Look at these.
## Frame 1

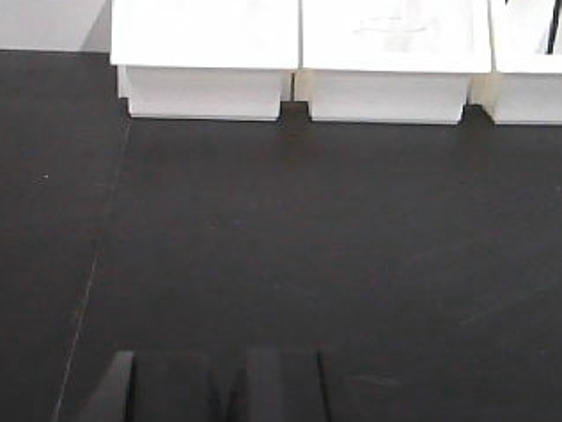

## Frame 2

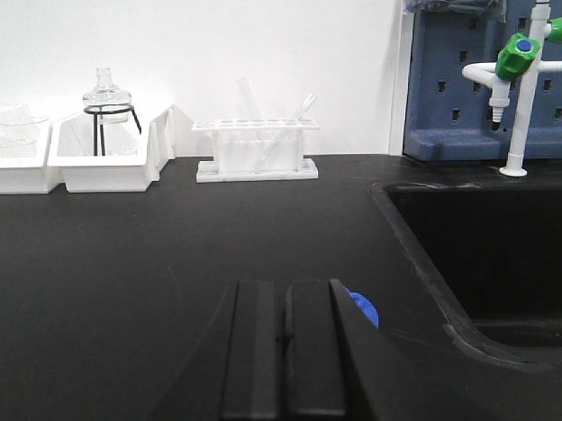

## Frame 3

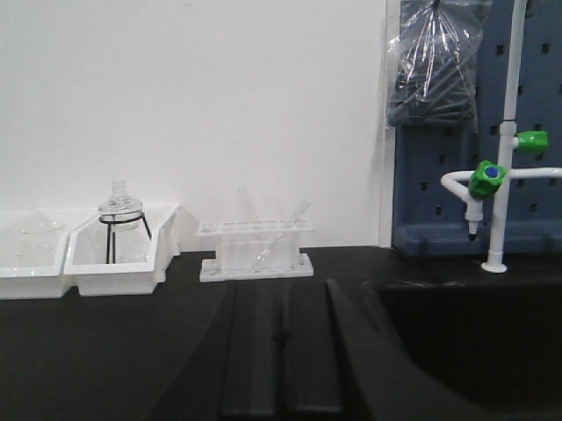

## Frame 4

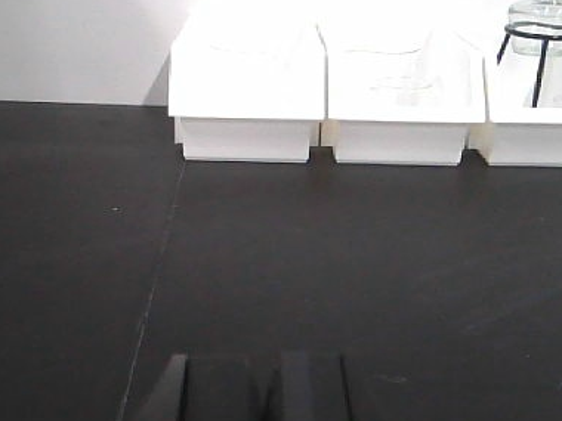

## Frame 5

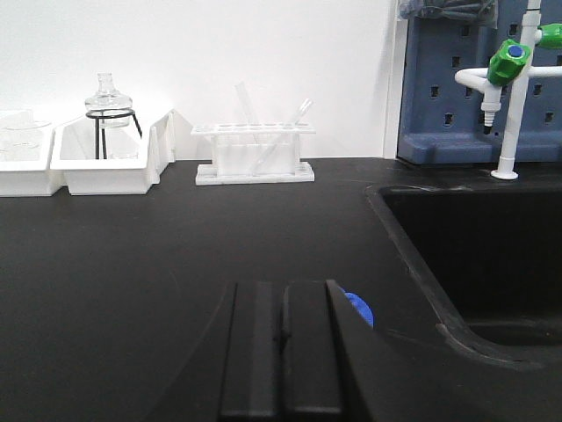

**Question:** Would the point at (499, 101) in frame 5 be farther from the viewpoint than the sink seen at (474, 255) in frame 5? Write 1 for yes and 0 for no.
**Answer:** 0

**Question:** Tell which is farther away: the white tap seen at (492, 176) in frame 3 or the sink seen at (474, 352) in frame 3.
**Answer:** The sink.

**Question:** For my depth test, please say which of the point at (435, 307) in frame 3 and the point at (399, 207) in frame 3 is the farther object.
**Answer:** The point at (399, 207) in frame 3.

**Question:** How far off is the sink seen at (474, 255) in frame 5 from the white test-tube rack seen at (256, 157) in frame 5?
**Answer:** 426 mm.

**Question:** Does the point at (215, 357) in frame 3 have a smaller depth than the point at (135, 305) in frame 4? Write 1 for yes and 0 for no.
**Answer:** 1

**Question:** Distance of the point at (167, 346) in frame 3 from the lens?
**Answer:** 615 mm.

